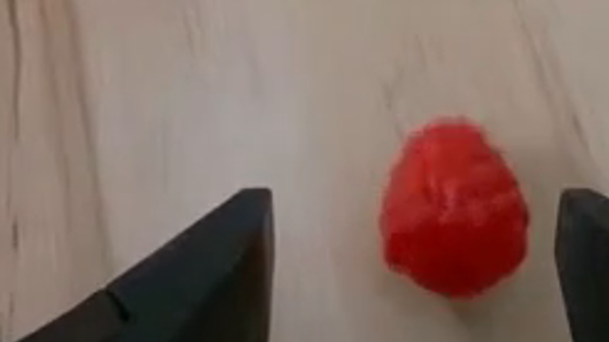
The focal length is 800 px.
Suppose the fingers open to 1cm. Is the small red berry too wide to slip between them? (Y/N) Y
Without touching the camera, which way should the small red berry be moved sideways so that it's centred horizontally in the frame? Left
